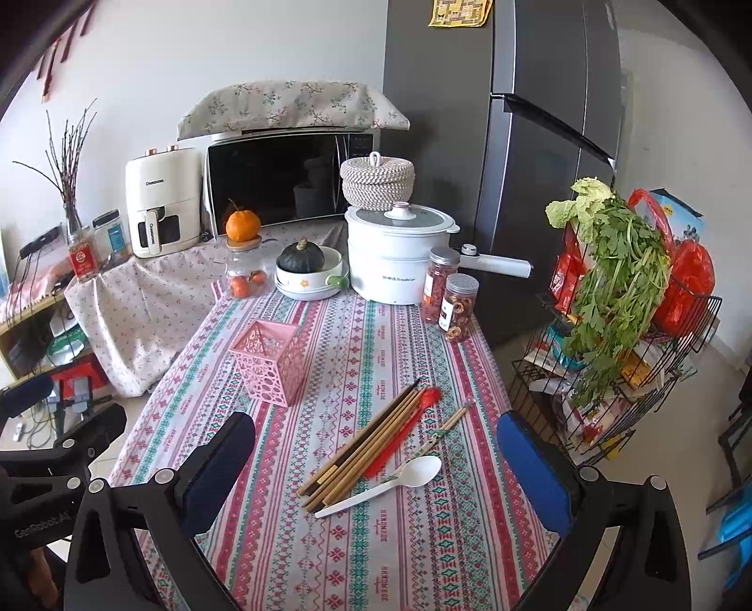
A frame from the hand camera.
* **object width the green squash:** 99 mm.
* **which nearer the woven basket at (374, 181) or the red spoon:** The red spoon.
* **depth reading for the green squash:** 589 mm.
